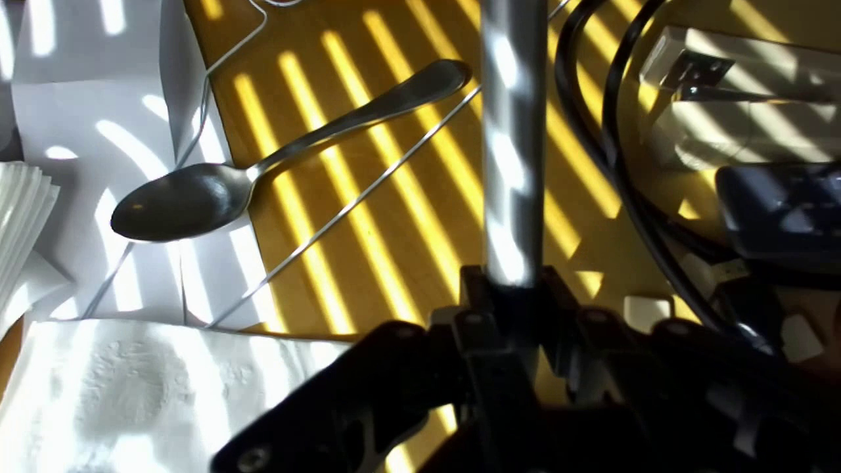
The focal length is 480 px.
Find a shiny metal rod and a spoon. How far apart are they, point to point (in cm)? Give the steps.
Shiny metal rod: at (506, 145), depth ≈ 13.2 cm
Spoon: at (185, 204), depth ≈ 23.6 cm
Difference across the image ≈ 13.9 cm
Depth difference = 23.6 - 13.2 = 10.4 cm
Total distance = √(difference across the image² + depth difference²) = √(13.9² + 10.4²) = 17.4 cm
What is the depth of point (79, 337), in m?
0.215
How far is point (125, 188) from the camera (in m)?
0.254
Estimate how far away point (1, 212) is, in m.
0.223
